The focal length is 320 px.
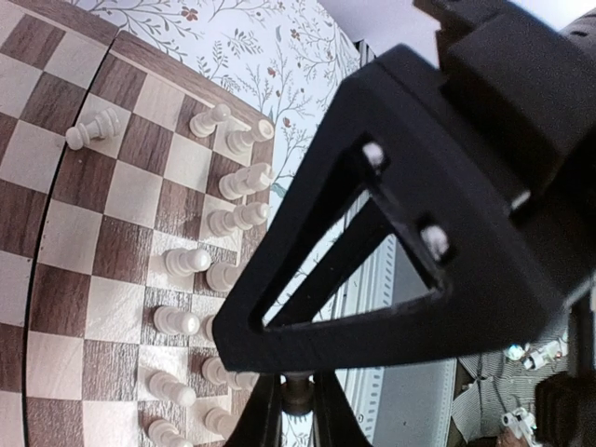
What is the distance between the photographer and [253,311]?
0.077 metres

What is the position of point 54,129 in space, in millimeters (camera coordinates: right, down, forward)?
(-118, -44, 121)

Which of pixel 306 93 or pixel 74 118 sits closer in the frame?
pixel 74 118

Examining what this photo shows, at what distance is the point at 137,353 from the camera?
13.7 centimetres

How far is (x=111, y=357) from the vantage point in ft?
0.413

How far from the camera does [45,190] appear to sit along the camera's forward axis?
115 millimetres

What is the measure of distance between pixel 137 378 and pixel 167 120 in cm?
14.6

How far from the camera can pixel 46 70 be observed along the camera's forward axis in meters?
0.117

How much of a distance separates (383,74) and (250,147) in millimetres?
187

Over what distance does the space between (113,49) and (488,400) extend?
1114 millimetres

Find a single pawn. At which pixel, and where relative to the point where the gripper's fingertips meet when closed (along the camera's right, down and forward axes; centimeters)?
[94,130], offset (-10.5, -9.8, 4.4)

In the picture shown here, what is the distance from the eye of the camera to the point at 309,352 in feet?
0.206

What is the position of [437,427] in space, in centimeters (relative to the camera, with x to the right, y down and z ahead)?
(28.9, 42.6, 50.9)

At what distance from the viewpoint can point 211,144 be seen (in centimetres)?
19.9

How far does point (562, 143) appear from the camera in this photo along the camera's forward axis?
0.032 meters

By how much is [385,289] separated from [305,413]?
0.355 metres

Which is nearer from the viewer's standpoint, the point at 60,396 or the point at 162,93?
the point at 60,396

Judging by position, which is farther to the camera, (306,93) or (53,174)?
(306,93)
